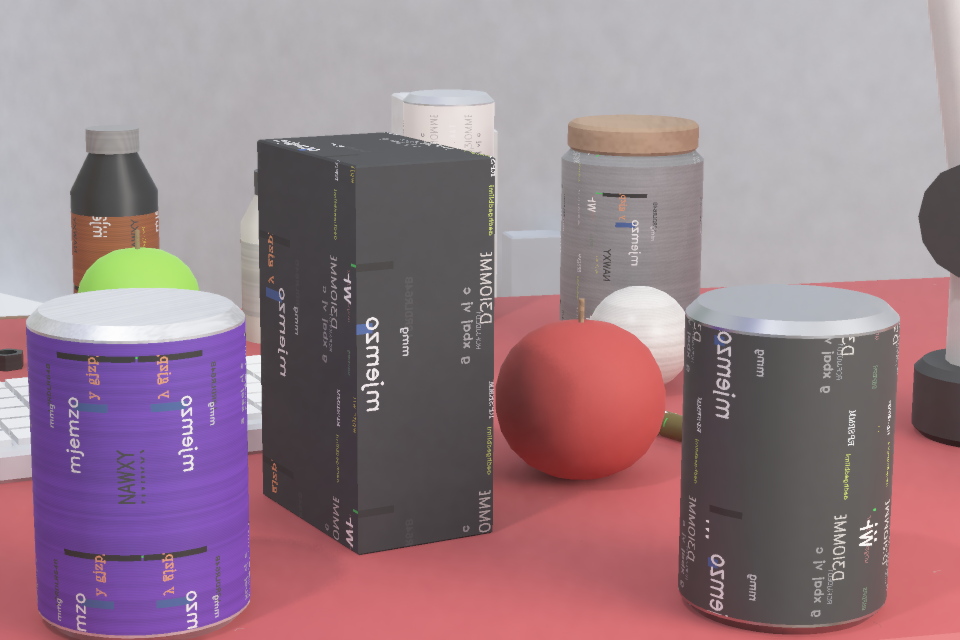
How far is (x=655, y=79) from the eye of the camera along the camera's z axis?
153.58 inches

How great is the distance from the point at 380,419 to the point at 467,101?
0.42 meters

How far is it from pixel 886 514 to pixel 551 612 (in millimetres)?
122

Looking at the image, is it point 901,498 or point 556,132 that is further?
point 556,132

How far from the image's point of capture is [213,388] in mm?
683

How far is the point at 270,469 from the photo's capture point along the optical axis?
2.796ft

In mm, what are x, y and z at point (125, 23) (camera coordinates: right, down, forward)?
(-864, -722, 4993)

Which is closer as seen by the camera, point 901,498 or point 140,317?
point 140,317

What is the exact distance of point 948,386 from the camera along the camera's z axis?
93.7cm

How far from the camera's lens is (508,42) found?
4144 millimetres

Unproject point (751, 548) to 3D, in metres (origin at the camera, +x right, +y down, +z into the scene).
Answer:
(0.092, 0.078, 0.697)

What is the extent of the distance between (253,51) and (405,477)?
3.98 metres

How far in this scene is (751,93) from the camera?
3.75 m

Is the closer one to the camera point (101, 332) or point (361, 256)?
point (101, 332)

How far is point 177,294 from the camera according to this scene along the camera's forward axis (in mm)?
721

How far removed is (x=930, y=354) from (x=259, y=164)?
0.34 meters

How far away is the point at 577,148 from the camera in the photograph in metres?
1.10
